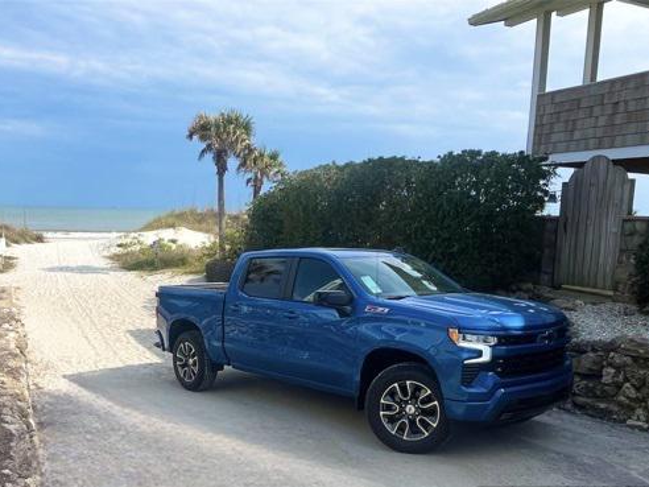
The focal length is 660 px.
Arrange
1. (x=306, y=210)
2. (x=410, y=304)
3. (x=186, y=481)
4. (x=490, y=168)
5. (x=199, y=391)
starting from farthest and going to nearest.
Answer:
1. (x=306, y=210)
2. (x=490, y=168)
3. (x=199, y=391)
4. (x=410, y=304)
5. (x=186, y=481)

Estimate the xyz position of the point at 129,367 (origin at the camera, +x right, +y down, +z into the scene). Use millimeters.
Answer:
(-2742, 1749, 9154)

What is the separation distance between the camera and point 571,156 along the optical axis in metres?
13.2

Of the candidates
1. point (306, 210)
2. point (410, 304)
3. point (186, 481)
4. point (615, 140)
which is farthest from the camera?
point (306, 210)

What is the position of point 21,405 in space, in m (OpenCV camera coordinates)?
(-2.88, 1.55, 6.13)

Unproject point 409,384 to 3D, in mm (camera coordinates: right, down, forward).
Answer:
(717, 1194, 5621)

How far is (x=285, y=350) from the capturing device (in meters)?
6.63

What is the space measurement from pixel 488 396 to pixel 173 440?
2805 millimetres

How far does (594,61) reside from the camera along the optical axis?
13.1 metres

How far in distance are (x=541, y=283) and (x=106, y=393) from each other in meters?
6.84

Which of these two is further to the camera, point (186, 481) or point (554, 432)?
point (554, 432)

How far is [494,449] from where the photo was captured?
5882 millimetres

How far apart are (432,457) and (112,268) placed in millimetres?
22618

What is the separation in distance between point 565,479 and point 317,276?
287cm

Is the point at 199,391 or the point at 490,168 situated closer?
the point at 199,391

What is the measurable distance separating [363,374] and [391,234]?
6129 millimetres

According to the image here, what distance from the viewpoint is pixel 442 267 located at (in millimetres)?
10554

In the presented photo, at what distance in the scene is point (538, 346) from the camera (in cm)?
568

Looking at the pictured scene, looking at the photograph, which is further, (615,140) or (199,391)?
(615,140)

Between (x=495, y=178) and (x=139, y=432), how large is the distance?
6415 mm

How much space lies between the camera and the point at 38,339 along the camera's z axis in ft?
35.9

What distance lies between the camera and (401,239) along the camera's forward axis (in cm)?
1148

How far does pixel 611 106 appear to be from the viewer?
40.7 ft
